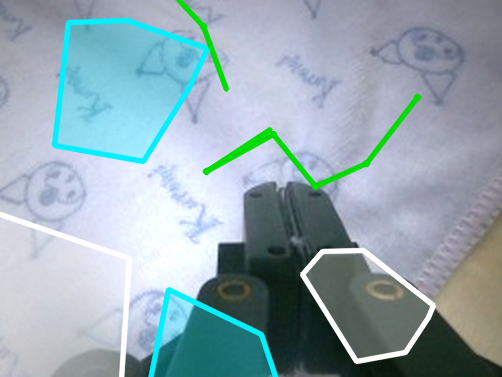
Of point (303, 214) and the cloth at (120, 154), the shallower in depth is point (303, 214).
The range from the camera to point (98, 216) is 11.6 cm.
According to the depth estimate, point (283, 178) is 11.1 cm from the camera.
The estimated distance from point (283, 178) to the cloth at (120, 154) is 5.0 cm.
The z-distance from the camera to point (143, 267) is 10.6 cm.
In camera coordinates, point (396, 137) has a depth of 10.8 cm.
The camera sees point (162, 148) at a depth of 12.6 cm.
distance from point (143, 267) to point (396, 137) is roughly 6.9 cm
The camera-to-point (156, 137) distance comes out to 12.8 cm.
